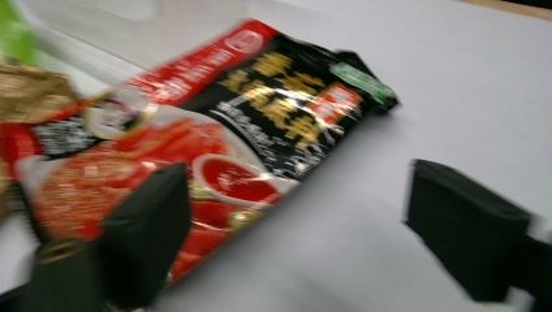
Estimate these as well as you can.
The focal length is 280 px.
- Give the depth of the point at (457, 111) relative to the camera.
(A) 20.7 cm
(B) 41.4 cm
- (A) 20.7 cm
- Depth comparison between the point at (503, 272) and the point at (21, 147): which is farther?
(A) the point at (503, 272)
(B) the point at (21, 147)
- (B) the point at (21, 147)
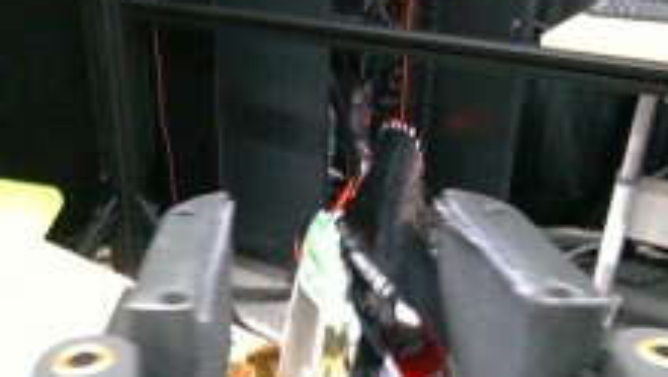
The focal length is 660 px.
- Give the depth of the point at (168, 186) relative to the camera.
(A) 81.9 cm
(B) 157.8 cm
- (B) 157.8 cm
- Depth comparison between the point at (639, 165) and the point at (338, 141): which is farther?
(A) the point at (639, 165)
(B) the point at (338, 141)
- (B) the point at (338, 141)
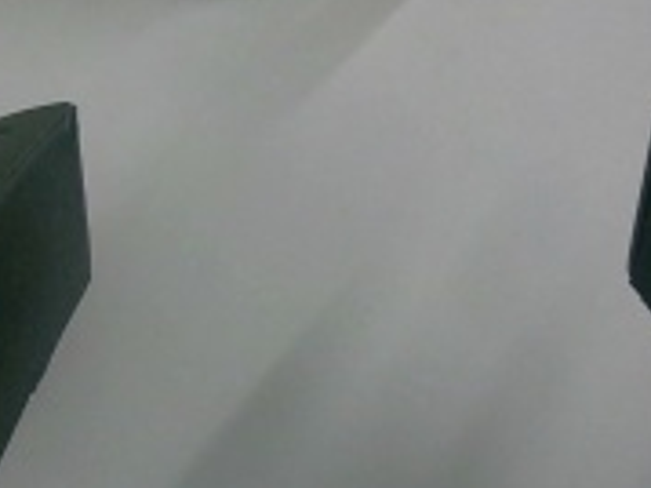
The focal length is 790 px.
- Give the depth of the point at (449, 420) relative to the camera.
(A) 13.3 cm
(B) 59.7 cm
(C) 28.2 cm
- (A) 13.3 cm
